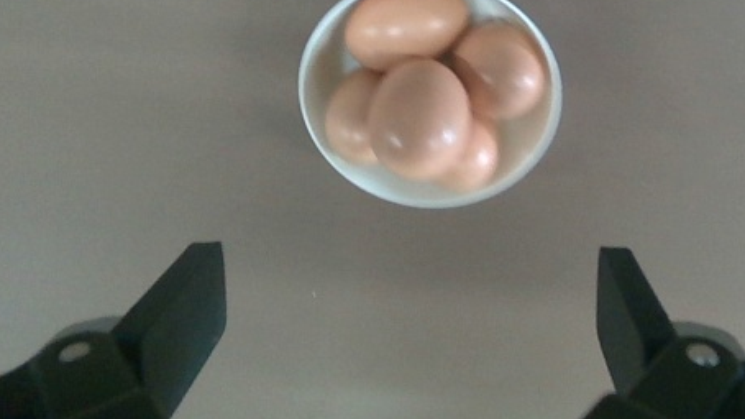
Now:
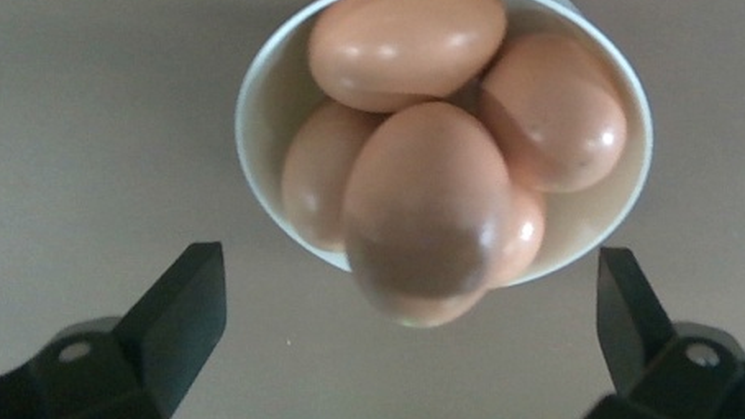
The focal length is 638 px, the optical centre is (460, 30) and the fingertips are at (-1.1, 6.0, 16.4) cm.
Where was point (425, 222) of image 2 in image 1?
[416, 124]
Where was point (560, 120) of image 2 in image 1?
[502, 68]
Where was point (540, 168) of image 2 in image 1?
[490, 100]
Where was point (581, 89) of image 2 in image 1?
[515, 49]
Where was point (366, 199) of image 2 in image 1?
[381, 113]
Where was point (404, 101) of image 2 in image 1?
[404, 61]
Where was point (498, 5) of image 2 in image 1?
[463, 1]
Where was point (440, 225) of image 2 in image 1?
[425, 129]
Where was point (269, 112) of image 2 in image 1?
[319, 74]
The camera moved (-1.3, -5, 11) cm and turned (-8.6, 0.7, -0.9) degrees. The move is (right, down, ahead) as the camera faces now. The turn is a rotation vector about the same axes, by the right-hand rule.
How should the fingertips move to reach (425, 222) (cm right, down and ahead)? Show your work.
Same point in image 1: (416, 124)
Lens distortion: small
Without the rotation = (416, 124) rotated by (8.6, -0.7, 0.9) degrees = (408, 27)
Disparity in y = 27 - 222 = -195 px
Pixels from centre = 27 - 30 = -3 px
Depth = (focal length × move down - pixels from centre × move ahead) / disparity = (638 × (-5) - (-3) × 11) / (-195) = (-3190 - (-33)) / (-195) = -3157 / (-195) = 16.2 cm
Right of the camera = (x - centre x) × depth / focal length = (425 - 460) × 16.2 / 638 = -0.9 cm
Down from the camera = (y - centre y) × depth / focal length = (222 - 30) × 16.2 / 638 = 4.9 cm
Offset = (right, down, depth) - fingertips = (-0.9, 4.9, 16.2) - (-1.1, 6.0, 16.4) = (0.2, -1.1, -0.2) cm
Between the fingers? maybe
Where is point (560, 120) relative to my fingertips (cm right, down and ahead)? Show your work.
Same point in image 1: (502, 68)
Lens distortion: small
Without the rotation = (502, 68) rotated by (8.6, -0.7, 0.9) degrees = (494, -27)
Disparity in y = -27 - 120 = -147 px
Pixels from centre = -27 - 30 = -57 px
Depth = (focal length × move down - pixels from centre × move ahead) / disparity = (638 × (-5) - (-57) × 11) / (-147) = (-3190 - (-627)) / (-147) = -2563 / (-147) = 17.4 cm
Right of the camera = (x - centre x) × depth / focal length = (560 - 460) × 17.4 / 638 = 2.7 cm
Down from the camera = (y - centre y) × depth / focal length = (120 - 30) × 17.4 / 638 = 2.5 cm
Offset = (right, down, depth) - fingertips = (2.7, 2.5, 17.4) - (-1.1, 6.0, 16.4) = (3.8, -3.5, 1.0) cm
Between the fingers? no
